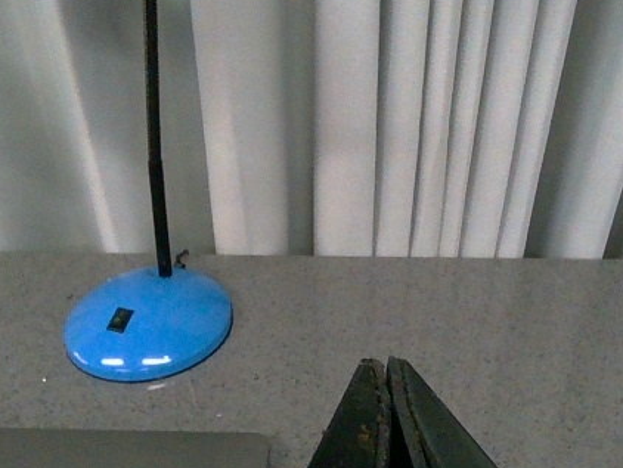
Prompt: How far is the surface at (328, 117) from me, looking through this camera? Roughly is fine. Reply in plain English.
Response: Seen from the camera, the surface at (328, 117) lies at a depth of 21 in.

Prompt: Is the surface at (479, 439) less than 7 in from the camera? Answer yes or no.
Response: No

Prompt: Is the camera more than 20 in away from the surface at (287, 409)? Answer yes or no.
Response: No

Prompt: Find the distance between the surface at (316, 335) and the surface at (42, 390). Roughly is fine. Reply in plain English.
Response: In the real scene, the surface at (316, 335) and the surface at (42, 390) are separated by 9 in, point to point.

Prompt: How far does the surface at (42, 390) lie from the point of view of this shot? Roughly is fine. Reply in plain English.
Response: The estimated depth of the surface at (42, 390) from the camera is 17 in.

